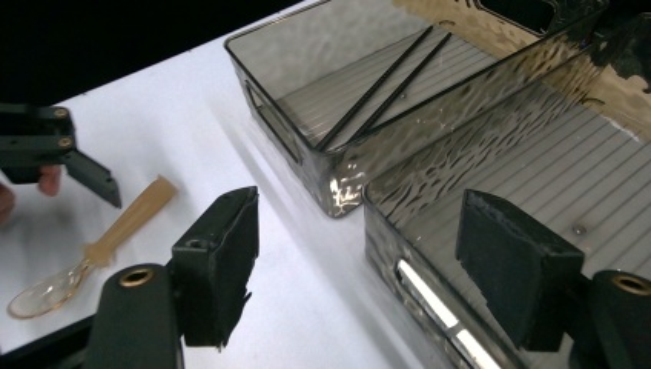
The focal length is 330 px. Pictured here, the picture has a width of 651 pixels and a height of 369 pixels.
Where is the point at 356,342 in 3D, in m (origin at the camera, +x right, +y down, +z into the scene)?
(0.019, 0.095, 0.200)

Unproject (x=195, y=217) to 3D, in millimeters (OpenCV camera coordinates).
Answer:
(-103, 26, 265)

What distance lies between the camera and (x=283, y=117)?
0.21m

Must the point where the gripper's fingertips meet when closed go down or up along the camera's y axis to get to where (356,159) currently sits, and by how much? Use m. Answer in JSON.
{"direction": "up", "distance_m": 0.022}

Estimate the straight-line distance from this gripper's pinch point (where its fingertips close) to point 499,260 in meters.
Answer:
0.05

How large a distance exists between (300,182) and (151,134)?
0.543 ft

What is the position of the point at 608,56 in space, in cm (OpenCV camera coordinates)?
(21.7, -9.8, 25.4)

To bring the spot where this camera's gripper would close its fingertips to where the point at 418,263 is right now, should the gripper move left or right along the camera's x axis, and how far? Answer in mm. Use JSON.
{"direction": "right", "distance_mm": 34}

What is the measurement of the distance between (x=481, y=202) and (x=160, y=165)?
287 mm

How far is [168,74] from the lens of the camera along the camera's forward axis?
0.38 metres

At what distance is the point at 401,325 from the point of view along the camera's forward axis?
0.20 meters

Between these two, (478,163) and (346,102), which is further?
(346,102)

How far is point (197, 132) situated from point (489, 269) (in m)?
0.30

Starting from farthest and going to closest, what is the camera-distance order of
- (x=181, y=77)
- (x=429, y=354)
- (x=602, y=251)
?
(x=181, y=77) → (x=602, y=251) → (x=429, y=354)

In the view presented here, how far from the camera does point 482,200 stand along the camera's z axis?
0.09 m

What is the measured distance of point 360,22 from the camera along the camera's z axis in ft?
1.07

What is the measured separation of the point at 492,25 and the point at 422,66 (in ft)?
0.28

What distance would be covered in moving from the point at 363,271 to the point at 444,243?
0.194 ft

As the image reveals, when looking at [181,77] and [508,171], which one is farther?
[181,77]

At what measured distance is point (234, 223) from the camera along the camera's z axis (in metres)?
0.08

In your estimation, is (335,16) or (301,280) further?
(335,16)

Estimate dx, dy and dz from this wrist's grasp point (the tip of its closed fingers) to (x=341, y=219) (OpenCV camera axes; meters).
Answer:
(0.003, 0.019, 0.138)

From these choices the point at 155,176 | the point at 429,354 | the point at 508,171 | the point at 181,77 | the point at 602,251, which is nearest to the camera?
the point at 429,354

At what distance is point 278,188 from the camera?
0.897 ft

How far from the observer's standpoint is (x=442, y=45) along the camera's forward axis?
1.165 feet

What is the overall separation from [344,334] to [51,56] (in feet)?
1.75

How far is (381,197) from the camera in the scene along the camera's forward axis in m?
0.19
